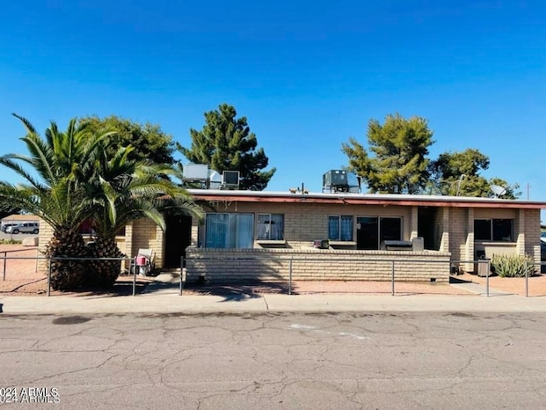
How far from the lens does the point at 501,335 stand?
770cm

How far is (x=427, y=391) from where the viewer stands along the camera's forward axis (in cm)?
485

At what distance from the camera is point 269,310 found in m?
9.67

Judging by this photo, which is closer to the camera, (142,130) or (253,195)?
(253,195)

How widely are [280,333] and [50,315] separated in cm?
507

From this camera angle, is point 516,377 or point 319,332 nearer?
point 516,377

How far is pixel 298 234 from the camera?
16425mm

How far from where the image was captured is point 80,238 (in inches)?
456

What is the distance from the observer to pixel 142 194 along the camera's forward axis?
40.9 ft

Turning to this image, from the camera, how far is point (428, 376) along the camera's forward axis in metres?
5.37

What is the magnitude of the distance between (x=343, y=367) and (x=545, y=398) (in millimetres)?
2356

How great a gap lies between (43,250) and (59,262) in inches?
75.0

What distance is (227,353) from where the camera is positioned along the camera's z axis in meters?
6.27

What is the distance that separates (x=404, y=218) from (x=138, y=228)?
10.9 meters

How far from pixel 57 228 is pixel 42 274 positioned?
4308 mm

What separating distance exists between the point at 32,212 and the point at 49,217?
1.42ft

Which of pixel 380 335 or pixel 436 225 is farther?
pixel 436 225

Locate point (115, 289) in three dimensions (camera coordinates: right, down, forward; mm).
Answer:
(-4592, 2476, 11962)

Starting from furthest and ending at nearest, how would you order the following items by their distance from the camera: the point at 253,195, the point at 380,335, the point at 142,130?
the point at 142,130
the point at 253,195
the point at 380,335

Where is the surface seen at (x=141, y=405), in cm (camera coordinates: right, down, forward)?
(-137, 210, 430)

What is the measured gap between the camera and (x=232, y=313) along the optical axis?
30.5ft

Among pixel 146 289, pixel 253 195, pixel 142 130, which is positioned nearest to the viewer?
pixel 146 289

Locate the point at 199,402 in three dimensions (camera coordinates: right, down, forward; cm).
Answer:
(-79, 211, 439)
